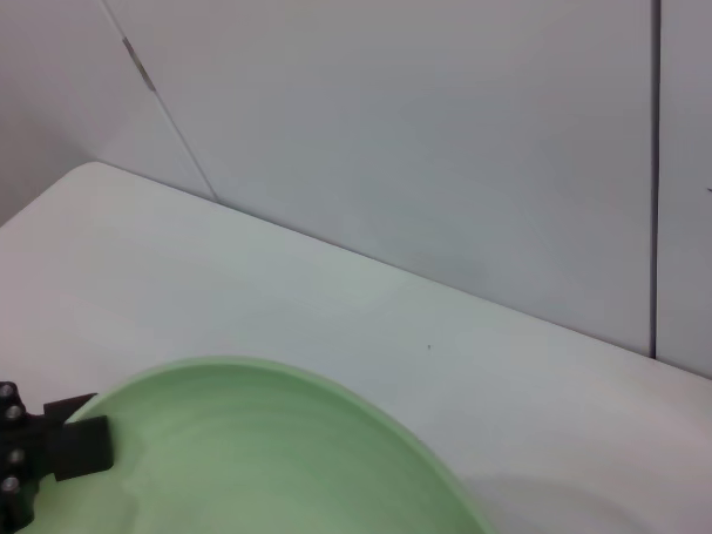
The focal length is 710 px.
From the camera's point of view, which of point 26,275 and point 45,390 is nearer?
point 45,390

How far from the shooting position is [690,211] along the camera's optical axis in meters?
0.322

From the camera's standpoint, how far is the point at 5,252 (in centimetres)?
70.4

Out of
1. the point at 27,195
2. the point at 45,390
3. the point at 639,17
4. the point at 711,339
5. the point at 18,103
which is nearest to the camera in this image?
the point at 639,17

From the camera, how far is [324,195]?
0.522 metres

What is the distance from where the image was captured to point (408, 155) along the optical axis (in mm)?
422

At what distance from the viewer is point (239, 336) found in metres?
0.527

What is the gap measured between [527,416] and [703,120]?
0.658 ft

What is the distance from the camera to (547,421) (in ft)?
1.347

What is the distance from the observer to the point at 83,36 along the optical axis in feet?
1.909

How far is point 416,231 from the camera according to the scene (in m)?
0.477

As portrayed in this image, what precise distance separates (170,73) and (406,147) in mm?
218

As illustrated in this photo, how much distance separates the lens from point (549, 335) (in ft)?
1.480

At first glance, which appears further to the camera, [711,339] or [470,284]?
[470,284]

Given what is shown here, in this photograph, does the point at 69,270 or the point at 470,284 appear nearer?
the point at 470,284

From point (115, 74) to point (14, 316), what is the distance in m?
0.226

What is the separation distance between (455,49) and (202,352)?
11.79 inches

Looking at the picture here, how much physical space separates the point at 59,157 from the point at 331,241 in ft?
1.439

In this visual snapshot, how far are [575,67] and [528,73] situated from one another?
0.024 m

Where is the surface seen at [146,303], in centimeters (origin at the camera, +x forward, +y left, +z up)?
(58.6, 17.2, -3.0)

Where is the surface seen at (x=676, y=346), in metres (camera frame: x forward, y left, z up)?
(0.398, -0.179, -0.045)

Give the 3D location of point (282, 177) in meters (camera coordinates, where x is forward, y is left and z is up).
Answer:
(0.544, 0.056, 0.068)

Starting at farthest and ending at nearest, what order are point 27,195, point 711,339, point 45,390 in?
point 27,195 > point 45,390 > point 711,339
